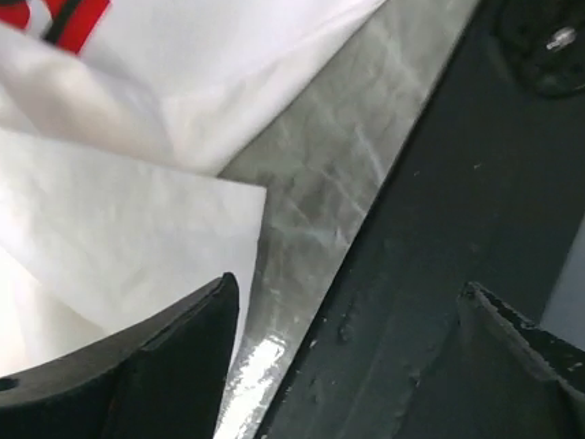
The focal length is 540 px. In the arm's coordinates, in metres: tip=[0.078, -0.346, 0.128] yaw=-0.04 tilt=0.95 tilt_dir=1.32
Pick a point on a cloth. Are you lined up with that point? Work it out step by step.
Cloth: pixel (198, 7)
Going straight down, the gripper lands at: (289, 272)
Gap right in the image ≈ -0.046 m
Gap up in the image ≈ 0.127 m
Image right, in the arm's axes = (cos(yaw), sin(yaw)) = (cos(-0.04), sin(-0.04)) = (0.999, -0.040)
Image up, in the arm's axes = (-sin(yaw), cos(yaw)) = (0.040, 0.999)
Move = gap right × image right + gap up × image up = -0.046 × (0.999, -0.040) + 0.127 × (0.040, 0.999) = (-0.041, 0.129) m
Goal = tip + move = (0.078, -0.346) + (-0.041, 0.129) = (0.037, -0.217) m
Length of the move = √((-0.041)² + 0.129²) = 0.135 m
Lined up (within 0.02 m)? 0.135 ≥ 0.02, so no
